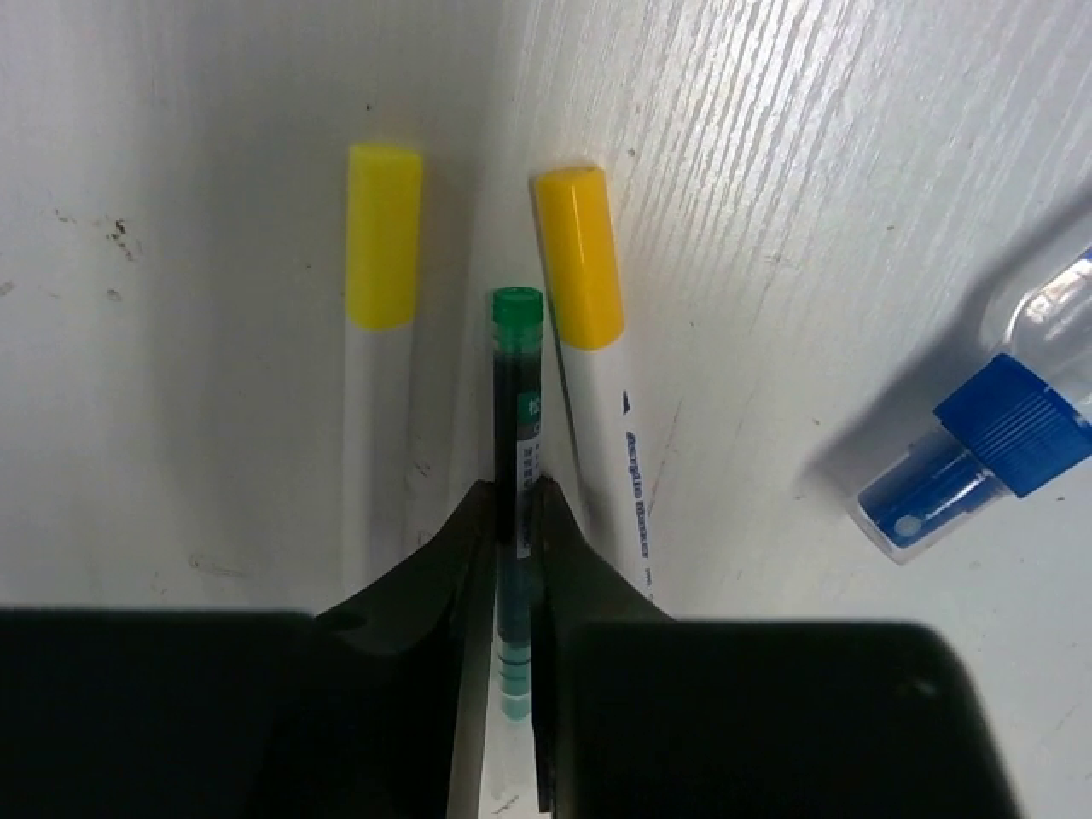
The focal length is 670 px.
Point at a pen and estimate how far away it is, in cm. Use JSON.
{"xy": [570, 197], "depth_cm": 11.4}
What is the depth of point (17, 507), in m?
0.152
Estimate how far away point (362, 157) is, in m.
0.111
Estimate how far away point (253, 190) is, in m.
0.118
